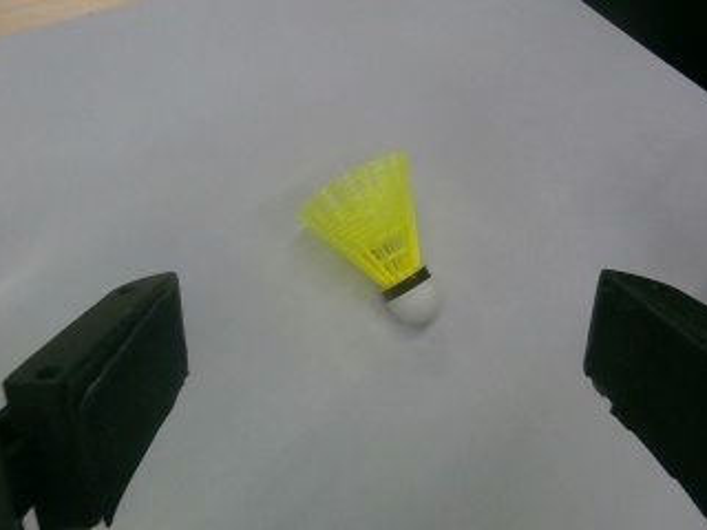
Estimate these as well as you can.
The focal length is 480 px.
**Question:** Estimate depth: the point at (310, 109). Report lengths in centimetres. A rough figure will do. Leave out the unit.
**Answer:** 32

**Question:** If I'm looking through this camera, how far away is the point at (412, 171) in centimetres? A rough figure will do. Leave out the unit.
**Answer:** 31

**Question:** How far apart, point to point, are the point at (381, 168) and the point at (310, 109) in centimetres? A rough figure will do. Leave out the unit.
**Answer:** 11

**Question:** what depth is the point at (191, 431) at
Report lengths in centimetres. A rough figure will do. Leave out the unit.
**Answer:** 21

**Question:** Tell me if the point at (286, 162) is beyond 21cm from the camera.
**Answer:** yep

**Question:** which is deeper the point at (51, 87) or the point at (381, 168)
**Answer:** point at (51, 87)

